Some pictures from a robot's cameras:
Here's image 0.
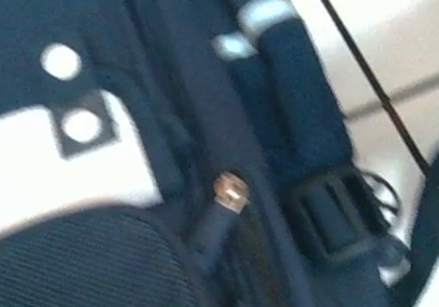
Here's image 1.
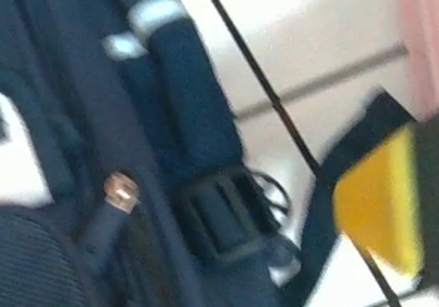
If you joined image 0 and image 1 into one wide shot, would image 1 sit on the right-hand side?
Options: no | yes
yes
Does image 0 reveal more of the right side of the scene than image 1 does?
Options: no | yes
no
